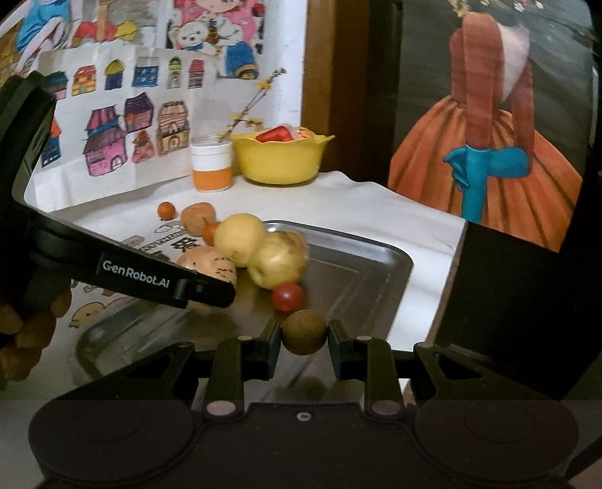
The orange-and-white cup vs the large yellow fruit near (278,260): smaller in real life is the large yellow fruit.
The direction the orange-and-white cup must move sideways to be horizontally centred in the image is right.
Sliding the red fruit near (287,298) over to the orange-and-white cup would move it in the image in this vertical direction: up.
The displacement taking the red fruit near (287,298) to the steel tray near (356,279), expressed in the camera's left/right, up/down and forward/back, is 6.5 centimeters to the right, 1.1 centimeters up and 5.5 centimeters forward.
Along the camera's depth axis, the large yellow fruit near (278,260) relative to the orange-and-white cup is closer.
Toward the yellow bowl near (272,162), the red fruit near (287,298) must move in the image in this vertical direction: up.
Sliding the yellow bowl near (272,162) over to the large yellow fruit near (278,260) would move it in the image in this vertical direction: down.
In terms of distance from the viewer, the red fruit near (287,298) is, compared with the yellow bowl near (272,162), closer.
